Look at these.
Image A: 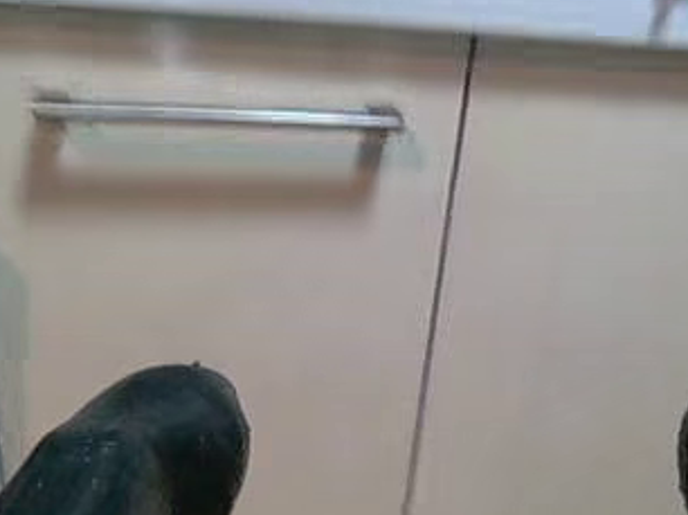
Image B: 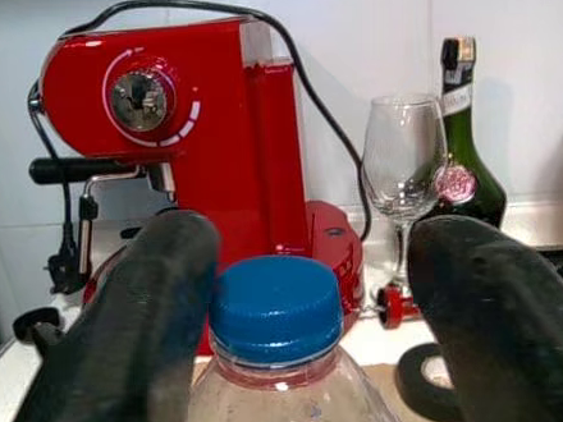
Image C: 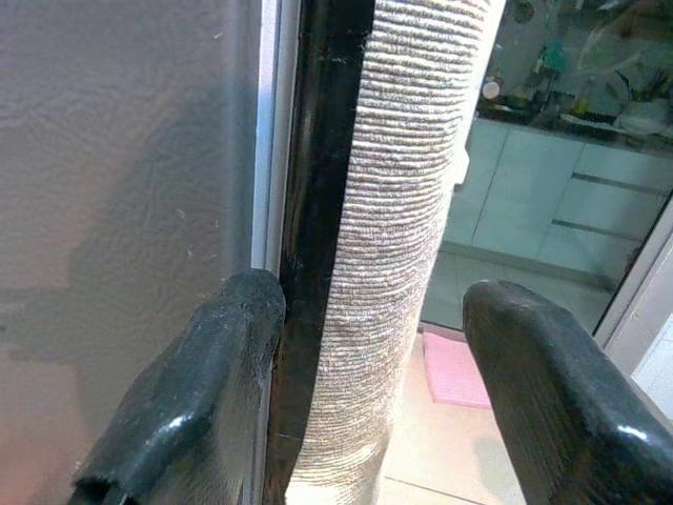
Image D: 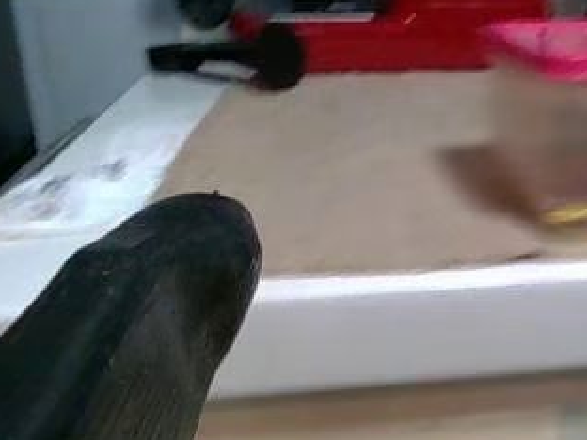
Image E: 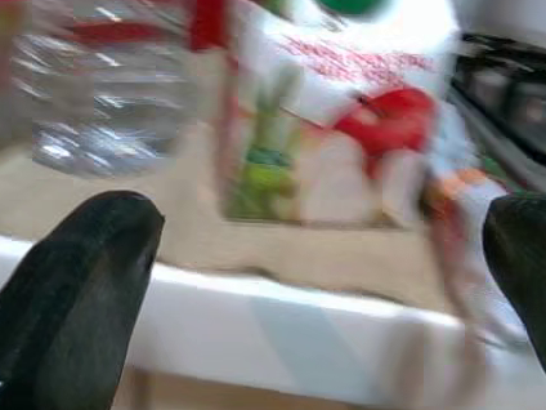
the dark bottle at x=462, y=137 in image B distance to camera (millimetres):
479
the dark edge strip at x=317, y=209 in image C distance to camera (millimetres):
88
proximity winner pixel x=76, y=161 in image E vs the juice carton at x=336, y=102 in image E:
juice carton at x=336, y=102 in image E
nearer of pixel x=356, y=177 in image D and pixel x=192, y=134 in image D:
pixel x=356, y=177 in image D
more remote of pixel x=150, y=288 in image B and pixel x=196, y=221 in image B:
pixel x=196, y=221 in image B
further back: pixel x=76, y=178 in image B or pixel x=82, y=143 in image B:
pixel x=76, y=178 in image B
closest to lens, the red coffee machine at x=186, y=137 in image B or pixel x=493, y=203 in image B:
red coffee machine at x=186, y=137 in image B
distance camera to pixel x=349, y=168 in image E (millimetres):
164
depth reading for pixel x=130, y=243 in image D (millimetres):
84
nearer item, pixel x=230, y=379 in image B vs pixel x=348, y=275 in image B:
pixel x=230, y=379 in image B
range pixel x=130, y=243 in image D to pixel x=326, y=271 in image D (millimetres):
176
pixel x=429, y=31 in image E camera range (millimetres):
154
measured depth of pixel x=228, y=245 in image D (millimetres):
96
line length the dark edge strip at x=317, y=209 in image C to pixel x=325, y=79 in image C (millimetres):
25
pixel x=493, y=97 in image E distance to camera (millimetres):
331
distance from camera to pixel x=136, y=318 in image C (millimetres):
123
